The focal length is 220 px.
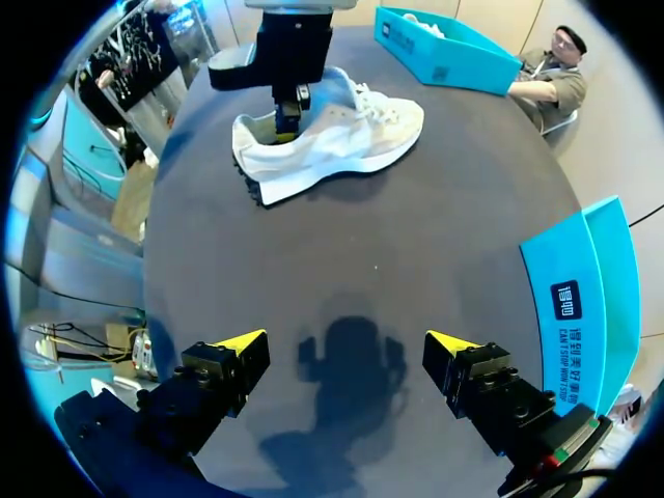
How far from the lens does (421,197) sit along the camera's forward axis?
295mm

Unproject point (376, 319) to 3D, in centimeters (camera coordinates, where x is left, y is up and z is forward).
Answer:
(-3.5, -7.7, 25.5)

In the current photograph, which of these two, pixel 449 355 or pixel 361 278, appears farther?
pixel 361 278

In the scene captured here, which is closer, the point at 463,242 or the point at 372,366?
the point at 372,366

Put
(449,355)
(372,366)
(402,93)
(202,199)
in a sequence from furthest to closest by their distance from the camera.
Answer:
(402,93) > (202,199) > (372,366) > (449,355)

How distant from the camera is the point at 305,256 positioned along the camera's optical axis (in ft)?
0.901

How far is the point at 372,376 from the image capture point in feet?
0.777

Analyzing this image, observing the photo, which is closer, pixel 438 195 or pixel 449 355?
pixel 449 355

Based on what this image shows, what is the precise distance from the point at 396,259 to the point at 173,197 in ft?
1.332

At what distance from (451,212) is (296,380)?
31.2 centimetres

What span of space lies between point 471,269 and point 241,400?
0.297 m

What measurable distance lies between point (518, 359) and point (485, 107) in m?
0.544

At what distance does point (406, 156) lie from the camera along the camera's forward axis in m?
0.313

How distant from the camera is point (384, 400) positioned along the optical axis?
0.227 meters

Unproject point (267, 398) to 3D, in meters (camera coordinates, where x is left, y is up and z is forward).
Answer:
(0.104, -0.189, 0.228)

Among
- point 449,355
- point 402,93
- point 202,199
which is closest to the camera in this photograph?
point 449,355

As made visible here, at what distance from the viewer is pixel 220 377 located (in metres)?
0.063

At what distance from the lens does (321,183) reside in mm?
301

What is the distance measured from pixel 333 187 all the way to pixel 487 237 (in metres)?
0.240

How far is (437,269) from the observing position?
268mm

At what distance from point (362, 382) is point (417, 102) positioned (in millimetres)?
502

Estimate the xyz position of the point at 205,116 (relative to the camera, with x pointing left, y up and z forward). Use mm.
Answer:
(336, 331, 361)

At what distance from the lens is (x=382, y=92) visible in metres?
0.360
